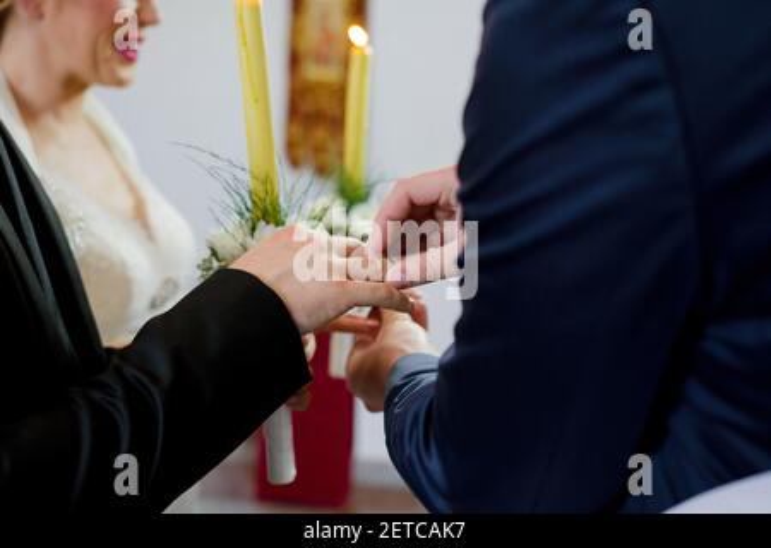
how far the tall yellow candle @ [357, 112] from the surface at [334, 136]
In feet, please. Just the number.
0.8

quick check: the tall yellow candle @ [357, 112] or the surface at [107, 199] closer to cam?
tall yellow candle @ [357, 112]

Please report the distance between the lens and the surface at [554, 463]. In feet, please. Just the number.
5.5

